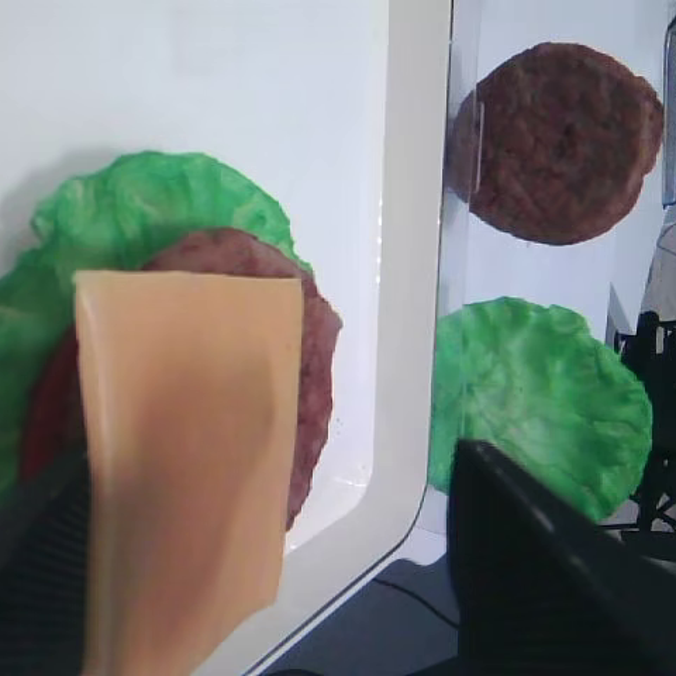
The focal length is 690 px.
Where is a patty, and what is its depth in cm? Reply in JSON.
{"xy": [555, 137], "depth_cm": 30.5}
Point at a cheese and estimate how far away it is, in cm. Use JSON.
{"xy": [189, 358], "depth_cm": 13.0}
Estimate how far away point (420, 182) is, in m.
0.290
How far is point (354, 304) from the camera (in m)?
0.291
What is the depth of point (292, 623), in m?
0.244
